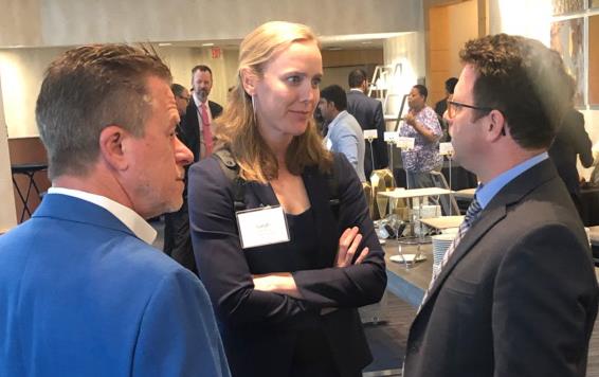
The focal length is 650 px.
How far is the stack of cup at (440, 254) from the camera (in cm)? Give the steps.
Opposite edges: (452, 233), (433, 272)
Actual size ≈ 13.6 cm
Size in the image = √((452 - 433)² + (272 - 233)²) = 43 px
Depth = focal length × actual size / size in the image = 650 × 13.6 / 43 = 205.6 cm
